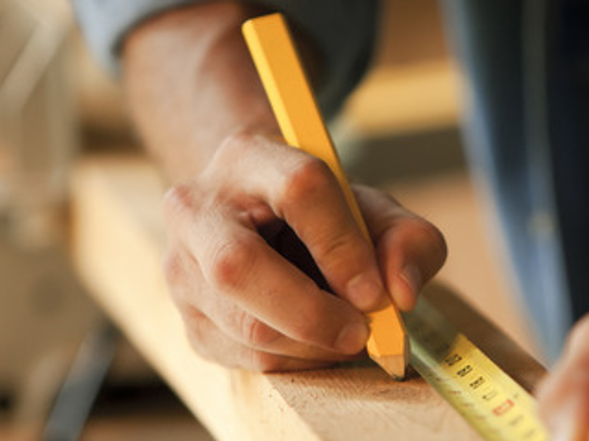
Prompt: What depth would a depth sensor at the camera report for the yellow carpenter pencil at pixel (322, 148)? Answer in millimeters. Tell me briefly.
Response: Depth: 790 millimeters.

